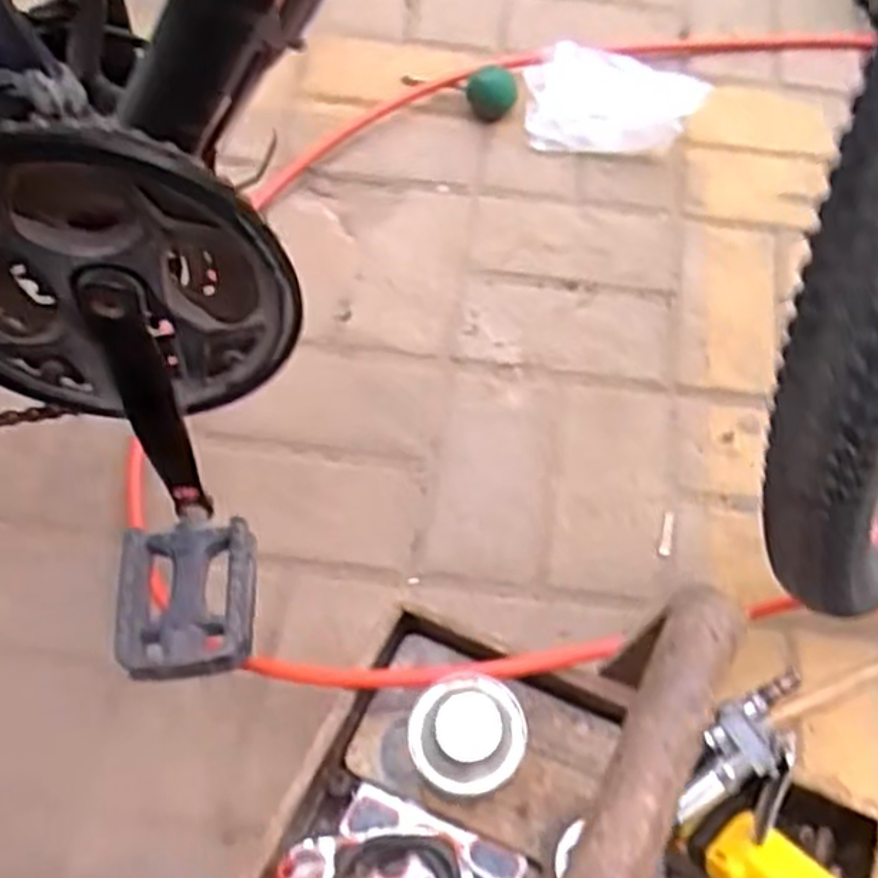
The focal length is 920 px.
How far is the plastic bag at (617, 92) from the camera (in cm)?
93.0
